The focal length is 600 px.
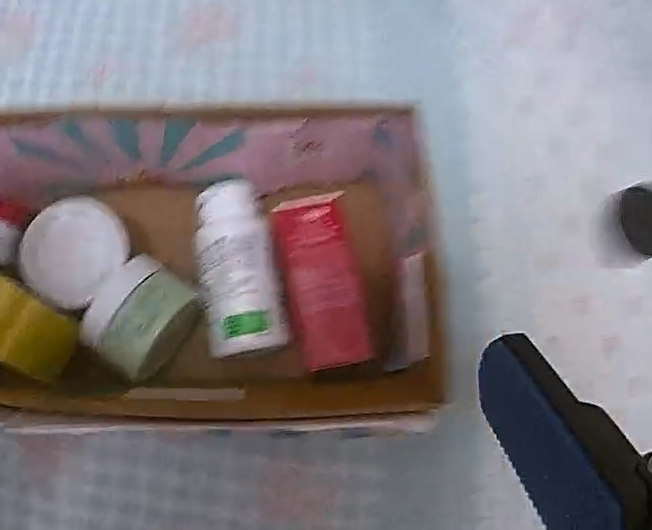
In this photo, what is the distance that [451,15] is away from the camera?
0.452 metres

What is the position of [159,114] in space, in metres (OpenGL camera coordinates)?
(-0.095, 0.085, -0.321)

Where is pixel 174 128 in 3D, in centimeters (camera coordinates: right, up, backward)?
(-8.7, 7.9, -32.9)

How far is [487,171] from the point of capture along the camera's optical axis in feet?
1.397

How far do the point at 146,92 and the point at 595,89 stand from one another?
14.43 inches

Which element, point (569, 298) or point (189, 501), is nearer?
point (189, 501)

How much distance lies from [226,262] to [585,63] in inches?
13.45

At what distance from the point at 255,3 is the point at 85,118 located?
0.656 feet

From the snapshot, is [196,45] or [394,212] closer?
[394,212]

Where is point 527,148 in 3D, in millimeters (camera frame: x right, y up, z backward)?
(157, 83, -431)

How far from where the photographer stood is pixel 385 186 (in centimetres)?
38.4

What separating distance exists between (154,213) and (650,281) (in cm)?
37.5

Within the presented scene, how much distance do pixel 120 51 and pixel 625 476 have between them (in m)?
0.454

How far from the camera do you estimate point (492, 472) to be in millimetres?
377

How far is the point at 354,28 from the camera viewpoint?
445 millimetres

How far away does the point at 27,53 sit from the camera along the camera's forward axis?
1.382 feet

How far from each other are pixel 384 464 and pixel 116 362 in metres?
0.181

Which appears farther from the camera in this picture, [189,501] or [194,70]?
[194,70]

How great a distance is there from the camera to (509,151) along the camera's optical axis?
0.430 m

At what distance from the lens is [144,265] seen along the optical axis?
343 millimetres

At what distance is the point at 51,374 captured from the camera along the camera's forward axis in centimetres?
32.5
